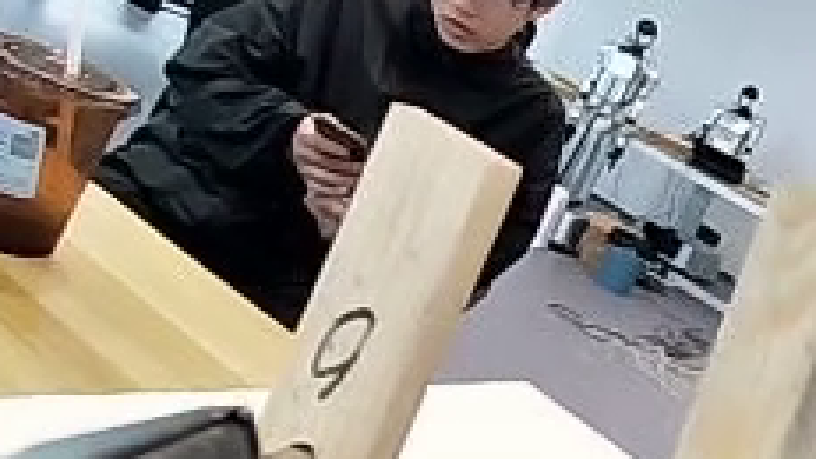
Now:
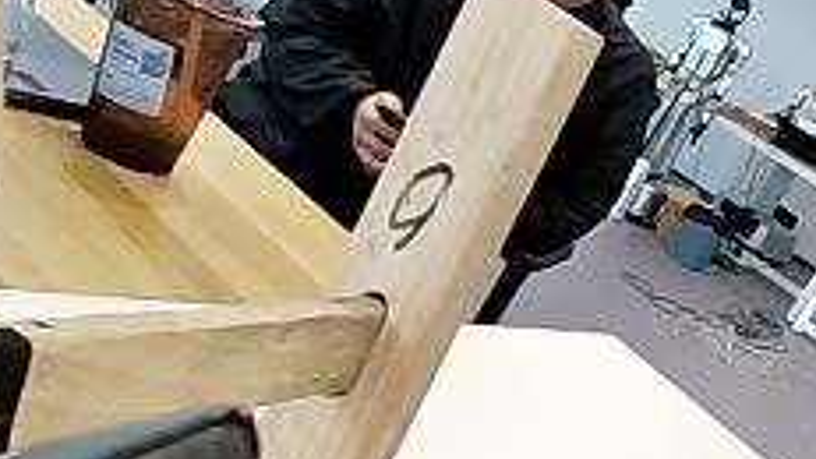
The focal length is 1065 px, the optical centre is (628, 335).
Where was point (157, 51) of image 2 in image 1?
[26, 133]
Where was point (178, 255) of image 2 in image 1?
[62, 343]
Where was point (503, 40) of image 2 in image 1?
moved
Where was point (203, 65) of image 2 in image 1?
[79, 142]
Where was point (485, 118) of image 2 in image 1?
moved
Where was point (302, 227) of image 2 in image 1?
[201, 304]
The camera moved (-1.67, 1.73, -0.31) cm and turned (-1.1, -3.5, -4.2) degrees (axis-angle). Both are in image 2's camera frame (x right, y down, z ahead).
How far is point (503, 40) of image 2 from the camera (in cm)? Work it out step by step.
Match in image 1: it moved, so can't triangulate
Depth ≈ 25.5 cm
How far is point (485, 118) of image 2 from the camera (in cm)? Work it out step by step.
Match in image 1: it moved, so can't triangulate
Depth ≈ 25.6 cm
